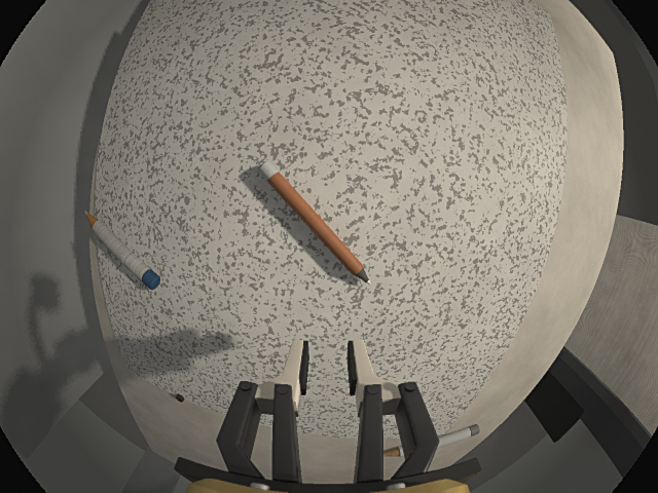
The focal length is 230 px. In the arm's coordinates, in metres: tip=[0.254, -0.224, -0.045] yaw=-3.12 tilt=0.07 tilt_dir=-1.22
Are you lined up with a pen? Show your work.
Pen: pixel (313, 220)
Going straight down, the gripper lands at: (329, 306)
Error right in the image ≈ -0.011 m
Error up in the image ≈ 0.060 m
Image right, in the arm's axes = (cos(yaw), sin(yaw)) = (cos(-3.12), sin(-3.12)) = (-1.000, -0.022)
Image up, in the arm's axes = (-sin(yaw), cos(yaw)) = (0.022, -1.000)
Move = error right · image right + error up · image up = -0.011 · (-1.000, -0.022) + 0.060 · (0.022, -1.000) = (0.012, -0.060) m
Target = tip + move = (0.254, -0.224) + (0.012, -0.060) = (0.266, -0.284) m
Distance to move = √(0.012² + (-0.060)²) = 0.061 m
Lined up (within 0.02 m)? 0.061 ≥ 0.02, so no
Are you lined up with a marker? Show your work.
Marker: pixel (123, 253)
Going straight down, the gripper lands at: (329, 306)
Error right in the image ≈ -0.170 m
Error up in the image ≈ 0.038 m
Image right, in the arm's axes = (cos(yaw), sin(yaw)) = (cos(-3.12), sin(-3.12)) = (-1.000, -0.022)
Image up, in the arm's axes = (-sin(yaw), cos(yaw)) = (0.022, -1.000)
Move = error right · image right + error up · image up = -0.170 · (-1.000, -0.022) + 0.038 · (0.022, -1.000) = (0.171, -0.034) m
Target = tip + move = (0.254, -0.224) + (0.171, -0.034) = (0.425, -0.258) m
Distance to move = √(0.171² + (-0.034)²) = 0.174 m
Lined up (within 0.02 m)? 0.174 ≥ 0.02, so no
